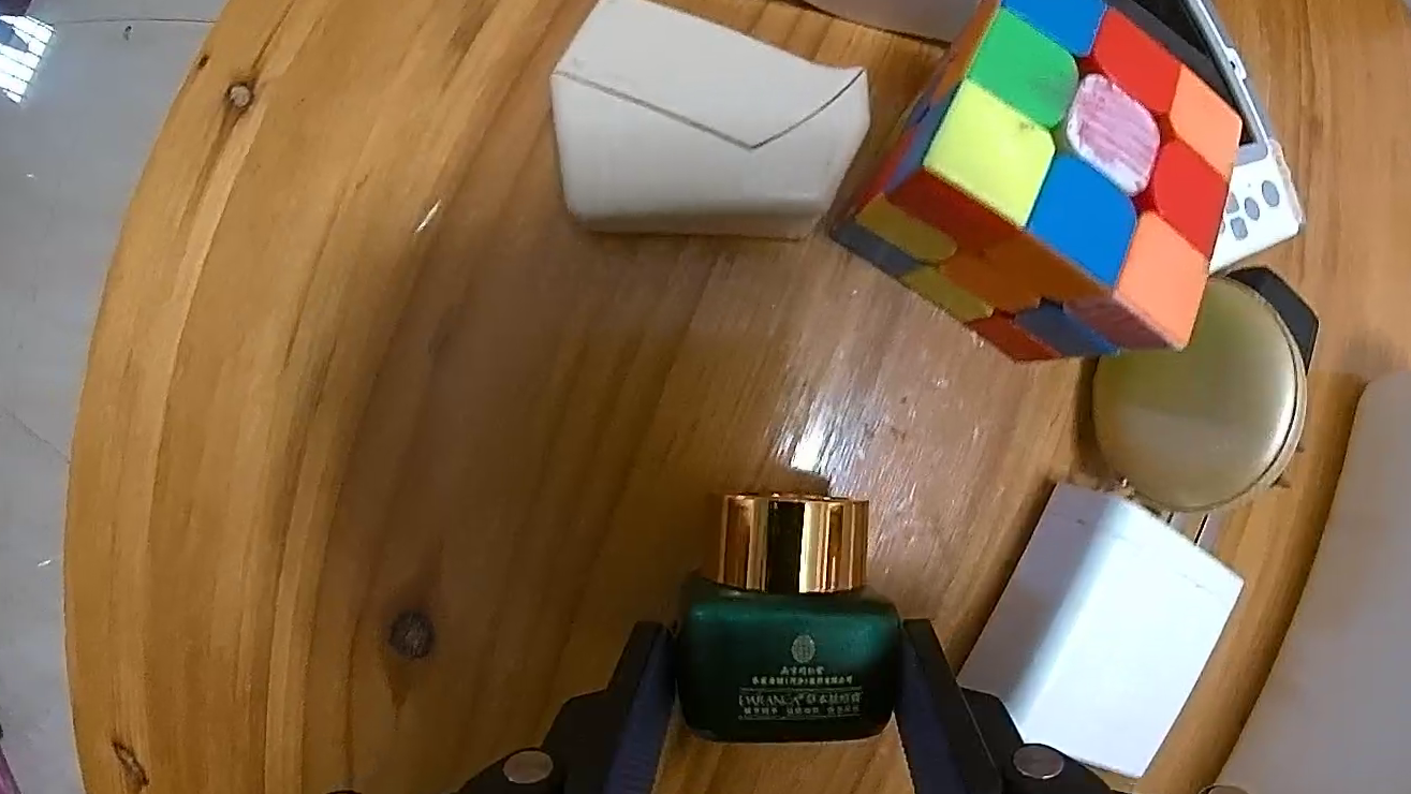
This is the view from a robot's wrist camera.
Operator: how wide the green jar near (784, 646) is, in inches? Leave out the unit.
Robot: 1.4
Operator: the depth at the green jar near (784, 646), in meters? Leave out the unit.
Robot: 0.105
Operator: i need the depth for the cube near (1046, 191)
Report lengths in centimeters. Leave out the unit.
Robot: 8.6
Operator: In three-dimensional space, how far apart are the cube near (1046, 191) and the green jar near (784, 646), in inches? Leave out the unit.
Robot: 3.2
